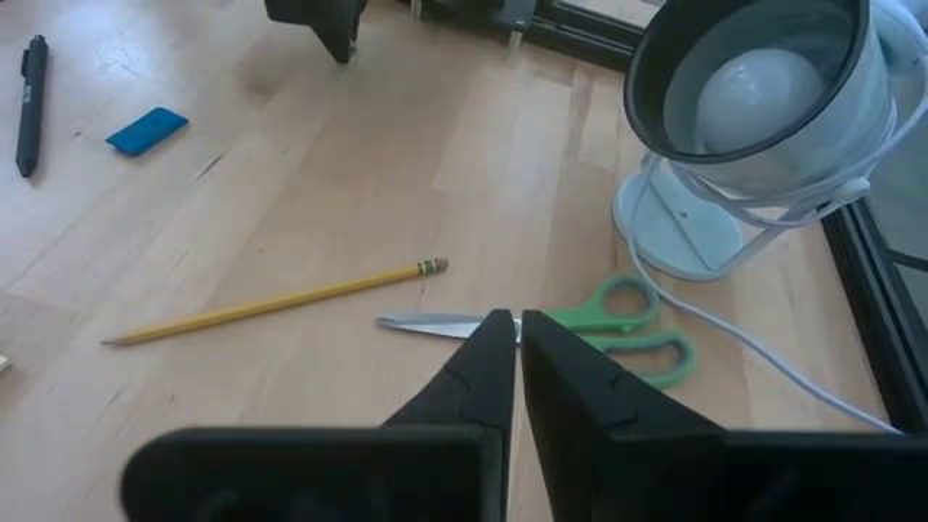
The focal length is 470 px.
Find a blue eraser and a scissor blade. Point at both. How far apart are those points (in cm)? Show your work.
Blue eraser: pixel (163, 122), depth ≈ 32.5 cm
Scissor blade: pixel (450, 325), depth ≈ 27.9 cm
Gap across the image ≈ 24.2 cm
Depth gap = 32.5 − 27.9 = 4.6 cm
Distance = √(gap across the image² + depth gap²) = √(24.2² + 4.6²) = 24.6 cm
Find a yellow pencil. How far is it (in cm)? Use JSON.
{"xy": [427, 267], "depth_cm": 29.7}
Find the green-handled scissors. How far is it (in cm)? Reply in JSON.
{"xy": [587, 319], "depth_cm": 29.4}
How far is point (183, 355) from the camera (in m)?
0.239
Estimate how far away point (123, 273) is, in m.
0.259
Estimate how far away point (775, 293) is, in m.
0.349
